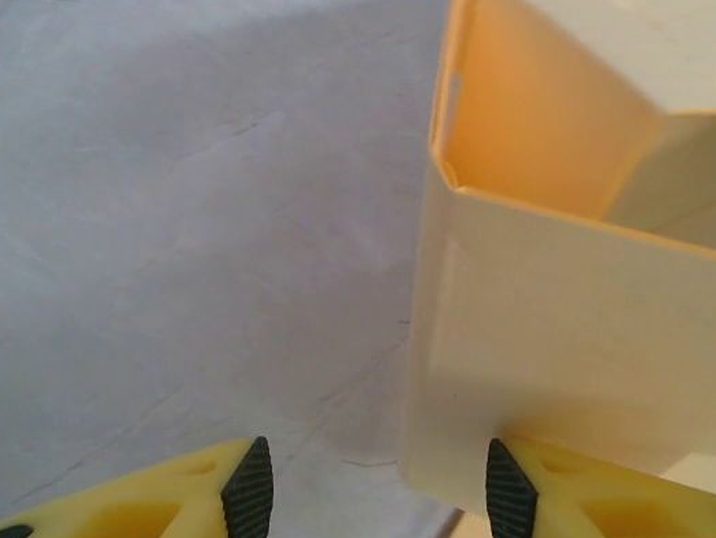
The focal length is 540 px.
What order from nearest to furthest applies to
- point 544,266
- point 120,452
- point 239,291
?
point 544,266 < point 120,452 < point 239,291

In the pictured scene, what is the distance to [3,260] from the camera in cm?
13.7

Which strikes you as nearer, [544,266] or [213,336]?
[544,266]

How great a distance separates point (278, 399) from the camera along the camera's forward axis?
14.4 centimetres

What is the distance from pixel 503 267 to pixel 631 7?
1.65 inches

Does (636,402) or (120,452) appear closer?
(636,402)

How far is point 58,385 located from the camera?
13.1 centimetres

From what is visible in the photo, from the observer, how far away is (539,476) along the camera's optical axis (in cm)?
7.3

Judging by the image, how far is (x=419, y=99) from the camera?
0.624ft

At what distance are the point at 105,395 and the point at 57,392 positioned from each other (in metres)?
0.011

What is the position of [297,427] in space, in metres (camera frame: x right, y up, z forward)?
(-0.016, -0.042, 0.143)

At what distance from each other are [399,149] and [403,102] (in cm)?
1.9

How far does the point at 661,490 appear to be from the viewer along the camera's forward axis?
0.068m

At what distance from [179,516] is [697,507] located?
0.206ft

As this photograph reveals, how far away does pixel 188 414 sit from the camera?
5.39 inches

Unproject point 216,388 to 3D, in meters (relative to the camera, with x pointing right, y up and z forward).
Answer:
(-0.037, -0.031, 0.141)

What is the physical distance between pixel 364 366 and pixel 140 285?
64 millimetres

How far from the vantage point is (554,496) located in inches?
2.68

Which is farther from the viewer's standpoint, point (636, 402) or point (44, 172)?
point (44, 172)

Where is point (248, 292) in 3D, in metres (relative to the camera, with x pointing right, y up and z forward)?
(-0.030, -0.006, 0.151)

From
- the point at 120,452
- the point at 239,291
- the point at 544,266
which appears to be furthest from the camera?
the point at 239,291

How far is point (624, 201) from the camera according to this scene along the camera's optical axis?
7.5 centimetres
